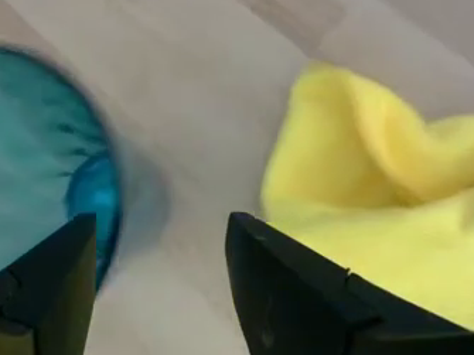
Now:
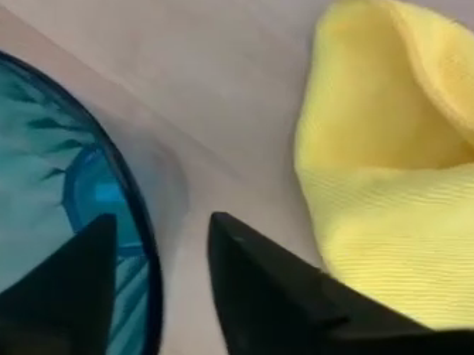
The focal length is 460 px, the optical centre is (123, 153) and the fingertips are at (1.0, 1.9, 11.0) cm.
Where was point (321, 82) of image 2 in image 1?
[290, 132]
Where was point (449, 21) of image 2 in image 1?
[394, 97]
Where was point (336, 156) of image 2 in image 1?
[293, 191]
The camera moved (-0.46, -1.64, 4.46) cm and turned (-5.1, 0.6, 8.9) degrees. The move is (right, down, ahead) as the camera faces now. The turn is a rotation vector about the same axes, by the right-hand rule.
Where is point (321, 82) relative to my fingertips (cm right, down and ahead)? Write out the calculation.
In image 1: (290, 132)
Lens distortion: small
With the camera's turn undone = (290, 132) rotated by (5.1, -0.6, -8.9) degrees = (278, 66)
Shift in x = 278 - 321 = -43 px
Pixels from centre = 278 - 123 = 155 px
Depth = (focal length × move right - pixels from centre × move ahead) / shift = (460 × (-0.46) - 155 × 4.46) / (-43) = (-211.6 - 691.3) / (-43) = -902.9 / (-43) = 21.0 cm
Right of the camera ≈ 9.2 cm
Down from the camera ≈ -3.2 cm
From the fingertips = (right, down, depth) - fingertips = (9.2, -3.2, 21.0) - (1.0, 1.9, 11.0) = (8.2, -5.1, 10.0) cm
Would the fingertips close on that exact spot? no
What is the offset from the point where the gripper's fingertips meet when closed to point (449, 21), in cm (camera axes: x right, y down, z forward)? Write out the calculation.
In image 1: (394, 97)
Lens distortion: small
With the camera's turn undone = (394, 97) rotated by (5.1, -0.6, -8.9) degrees = (377, 14)
Shift in x = 377 - 449 = -72 px
Pixels from centre = 377 - 123 = 254 px
Depth = (focal length × move right - pixels from centre × move ahead) / shift = (460 × (-0.46) - 254 × 4.46) / (-72) = (-211.6 - 1132.84) / (-72) = -1344.44 / (-72) = 18.7 cm
Right of the camera ≈ 13.5 cm
Down from the camera ≈ -5.4 cm
From the fingertips = (right, down, depth) - fingertips = (13.5, -5.4, 18.7) - (1.0, 1.9, 11.0) = (12.5, -7.3, 7.7) cm
Would the fingertips close on that exact spot? no
